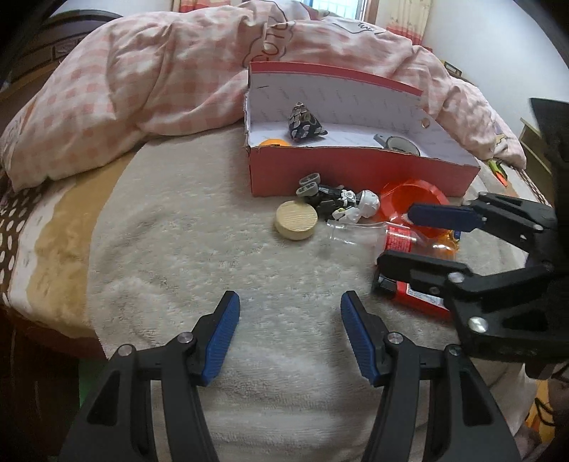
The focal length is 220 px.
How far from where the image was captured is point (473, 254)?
166 mm

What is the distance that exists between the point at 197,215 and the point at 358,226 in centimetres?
13.0

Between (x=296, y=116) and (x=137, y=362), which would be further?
(x=296, y=116)

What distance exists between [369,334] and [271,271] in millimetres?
78

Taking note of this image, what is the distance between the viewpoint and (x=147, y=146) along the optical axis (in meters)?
0.234

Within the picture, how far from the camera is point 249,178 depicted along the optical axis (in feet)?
0.645

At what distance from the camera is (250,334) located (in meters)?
0.113

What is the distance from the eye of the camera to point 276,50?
0.234m

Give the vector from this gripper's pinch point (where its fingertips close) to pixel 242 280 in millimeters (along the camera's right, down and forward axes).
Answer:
(-29, -8, 4)

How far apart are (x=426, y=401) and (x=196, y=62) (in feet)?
1.308

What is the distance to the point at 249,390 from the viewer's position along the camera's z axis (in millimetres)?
93

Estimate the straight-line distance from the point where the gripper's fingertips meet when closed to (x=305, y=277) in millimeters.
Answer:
17

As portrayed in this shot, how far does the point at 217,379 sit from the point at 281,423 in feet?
0.135

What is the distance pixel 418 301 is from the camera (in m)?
0.122

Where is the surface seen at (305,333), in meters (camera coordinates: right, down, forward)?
(0.009, 0.054, 0.117)

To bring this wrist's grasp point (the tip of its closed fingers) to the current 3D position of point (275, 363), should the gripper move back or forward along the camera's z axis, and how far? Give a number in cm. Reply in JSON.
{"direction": "back", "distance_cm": 2.6}

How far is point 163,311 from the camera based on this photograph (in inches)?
4.46

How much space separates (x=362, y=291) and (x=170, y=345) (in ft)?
0.382

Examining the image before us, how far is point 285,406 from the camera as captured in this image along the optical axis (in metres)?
0.089

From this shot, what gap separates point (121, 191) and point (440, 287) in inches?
10.63

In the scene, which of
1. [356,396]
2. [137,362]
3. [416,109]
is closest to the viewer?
[137,362]

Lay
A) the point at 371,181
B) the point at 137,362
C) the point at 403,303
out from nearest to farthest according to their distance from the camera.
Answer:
1. the point at 137,362
2. the point at 403,303
3. the point at 371,181

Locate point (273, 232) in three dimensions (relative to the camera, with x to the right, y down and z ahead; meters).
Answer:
(-0.012, -0.005, 0.160)

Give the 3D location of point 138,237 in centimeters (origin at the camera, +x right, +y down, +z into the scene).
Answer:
(-11.8, -0.1, 14.2)

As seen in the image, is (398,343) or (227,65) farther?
(227,65)

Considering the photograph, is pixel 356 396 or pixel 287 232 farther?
pixel 287 232

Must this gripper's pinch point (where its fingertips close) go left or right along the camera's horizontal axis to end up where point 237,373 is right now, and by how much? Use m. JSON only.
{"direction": "left", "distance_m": 0.028}
